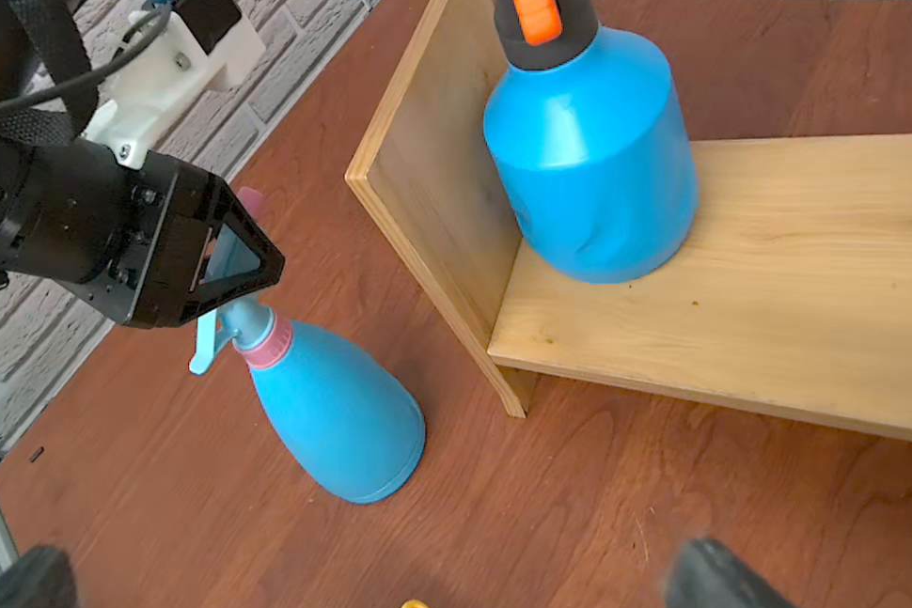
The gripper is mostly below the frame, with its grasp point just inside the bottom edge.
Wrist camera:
> Which way is the blue pump sprayer at column 343, row 412 from the gripper, left or right?
left
> What distance along the pointing axis separates the jaws from the blue pump sprayer at column 343, row 412? Use meters. Just the number.
0.232
